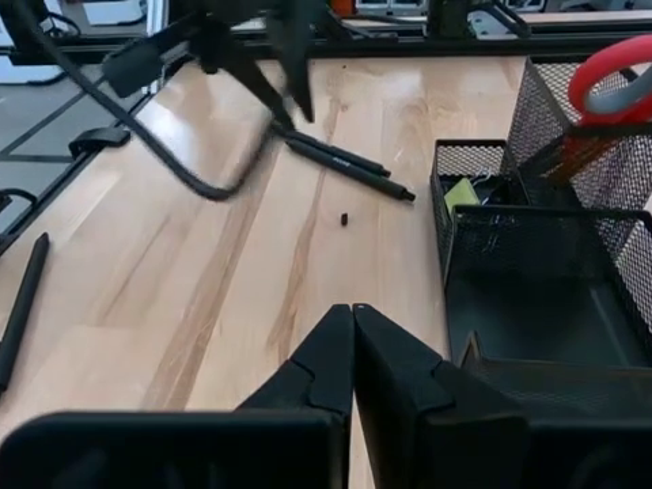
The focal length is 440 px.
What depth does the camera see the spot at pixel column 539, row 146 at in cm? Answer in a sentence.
The distance from the camera to the spot at pixel column 539, row 146 is 25.5 centimeters.
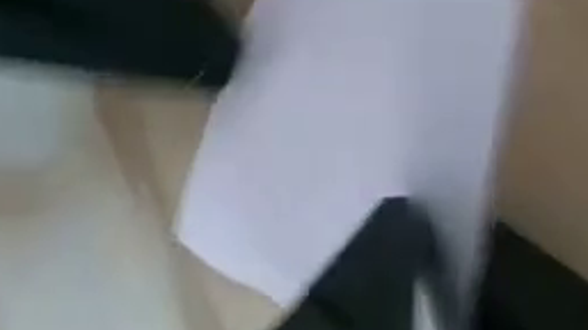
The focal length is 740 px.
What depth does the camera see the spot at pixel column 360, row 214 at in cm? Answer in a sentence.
The distance from the camera to the spot at pixel column 360, row 214 is 11.7 centimeters.
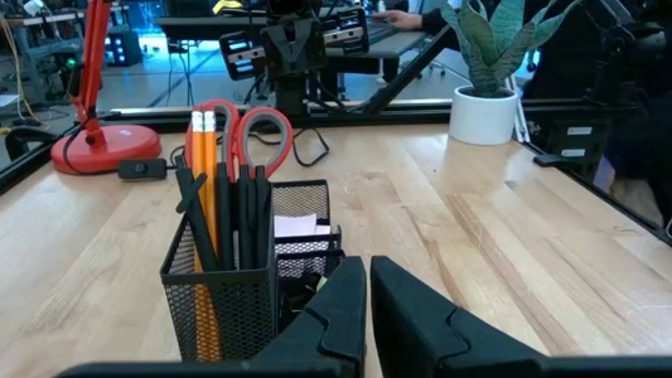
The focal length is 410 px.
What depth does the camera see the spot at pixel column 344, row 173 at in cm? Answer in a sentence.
The distance from the camera to the spot at pixel column 344, row 173 is 55.6 centimeters.
